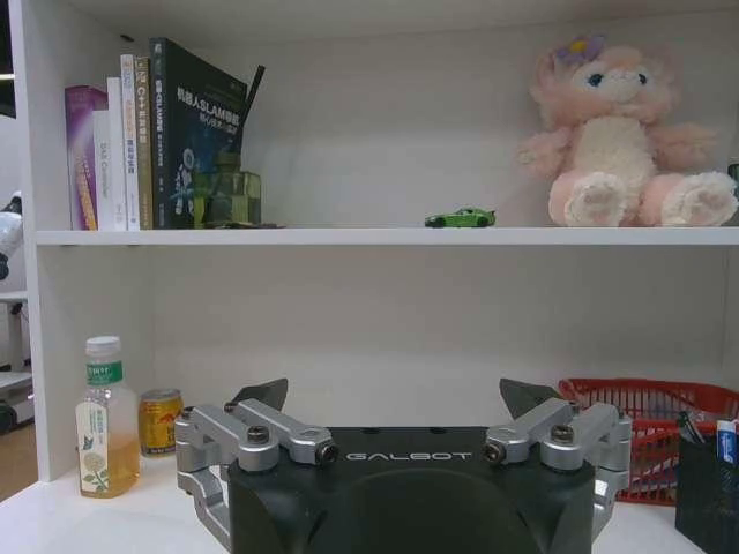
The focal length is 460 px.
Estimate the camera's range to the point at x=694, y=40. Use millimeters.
Roughly 665 mm from the viewpoint.
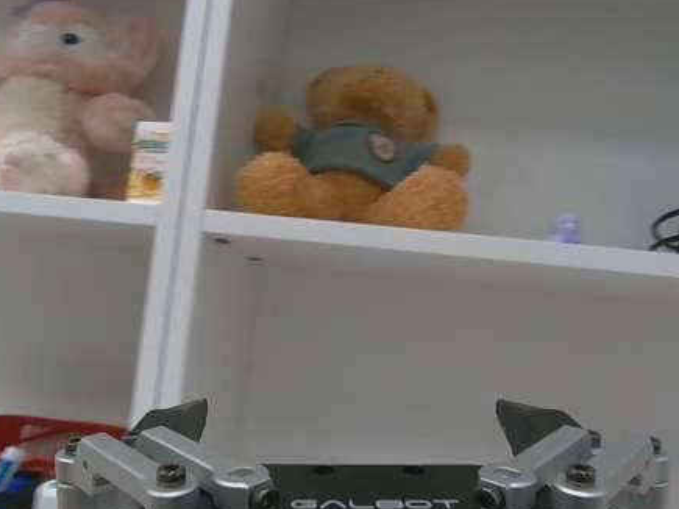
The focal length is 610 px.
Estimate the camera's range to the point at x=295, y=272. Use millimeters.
Roughly 728 mm from the viewpoint.
